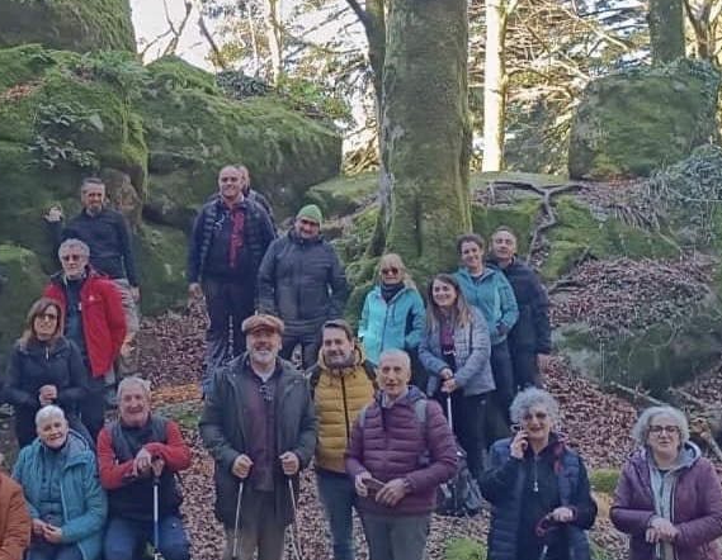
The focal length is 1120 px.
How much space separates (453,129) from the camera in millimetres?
9835

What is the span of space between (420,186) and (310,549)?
3402 millimetres

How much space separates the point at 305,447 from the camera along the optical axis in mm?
6610

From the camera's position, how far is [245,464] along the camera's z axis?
641cm

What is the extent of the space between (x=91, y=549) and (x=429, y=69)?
16.5ft

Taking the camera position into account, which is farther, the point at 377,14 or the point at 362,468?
the point at 377,14

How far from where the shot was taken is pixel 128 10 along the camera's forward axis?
14597mm

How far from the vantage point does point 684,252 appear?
40.6 feet

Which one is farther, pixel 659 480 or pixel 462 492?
pixel 462 492

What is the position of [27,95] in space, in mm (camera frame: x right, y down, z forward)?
(-3289, -1822, 11188)

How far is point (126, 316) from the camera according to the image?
8591 millimetres

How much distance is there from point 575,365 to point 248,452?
5.06 m

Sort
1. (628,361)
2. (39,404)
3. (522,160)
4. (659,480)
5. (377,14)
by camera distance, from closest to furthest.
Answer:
(659,480) → (39,404) → (628,361) → (377,14) → (522,160)

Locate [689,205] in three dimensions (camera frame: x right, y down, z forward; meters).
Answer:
(3.82, -0.86, 12.92)

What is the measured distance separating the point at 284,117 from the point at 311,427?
8.57 metres

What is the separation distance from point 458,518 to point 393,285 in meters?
1.88

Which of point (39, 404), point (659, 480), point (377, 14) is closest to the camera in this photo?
point (659, 480)

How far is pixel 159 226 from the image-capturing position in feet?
40.9

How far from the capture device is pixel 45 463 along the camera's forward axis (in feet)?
22.2

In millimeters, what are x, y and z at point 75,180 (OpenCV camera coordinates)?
(-2748, -960, 10915)

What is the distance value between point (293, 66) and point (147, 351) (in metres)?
19.3

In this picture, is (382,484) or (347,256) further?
(347,256)

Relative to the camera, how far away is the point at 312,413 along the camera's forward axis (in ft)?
22.1
